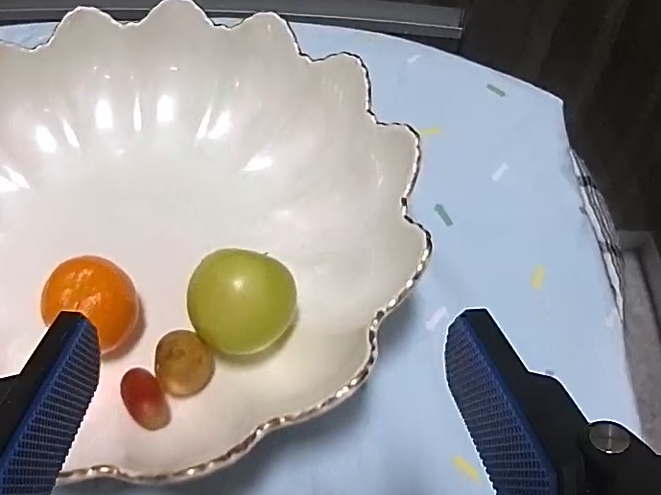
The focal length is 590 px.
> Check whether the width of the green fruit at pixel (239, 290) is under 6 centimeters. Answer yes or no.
yes
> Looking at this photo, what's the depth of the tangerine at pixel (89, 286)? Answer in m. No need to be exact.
0.25 meters
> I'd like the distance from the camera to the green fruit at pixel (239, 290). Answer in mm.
241 millimeters
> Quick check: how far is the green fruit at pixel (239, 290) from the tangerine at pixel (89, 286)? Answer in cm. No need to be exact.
7 centimeters
